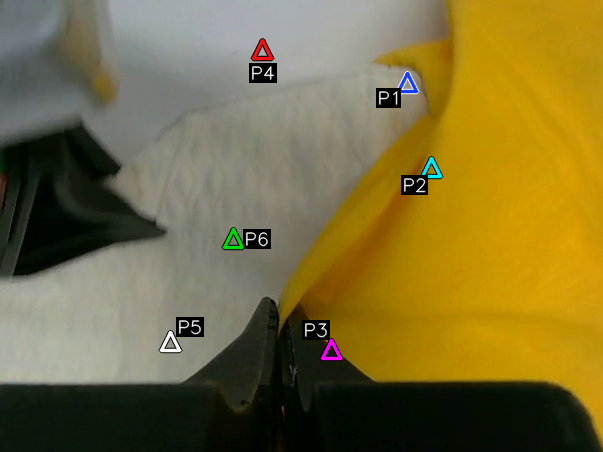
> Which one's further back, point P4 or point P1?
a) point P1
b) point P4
b
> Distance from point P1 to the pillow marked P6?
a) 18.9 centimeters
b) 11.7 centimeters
b
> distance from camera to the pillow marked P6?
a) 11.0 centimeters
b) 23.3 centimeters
b
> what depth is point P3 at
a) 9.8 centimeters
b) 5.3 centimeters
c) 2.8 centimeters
a
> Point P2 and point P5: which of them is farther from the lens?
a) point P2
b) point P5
b
